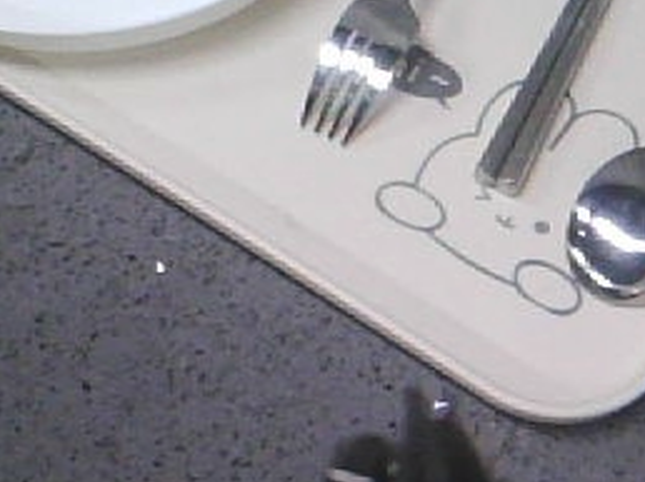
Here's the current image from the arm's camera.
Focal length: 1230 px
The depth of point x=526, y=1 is 39.7 centimeters.
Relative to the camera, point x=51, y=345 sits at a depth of 34.2 centimeters.
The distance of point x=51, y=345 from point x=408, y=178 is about 11.2 centimeters.
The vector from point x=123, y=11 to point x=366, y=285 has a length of 12.2 centimeters.
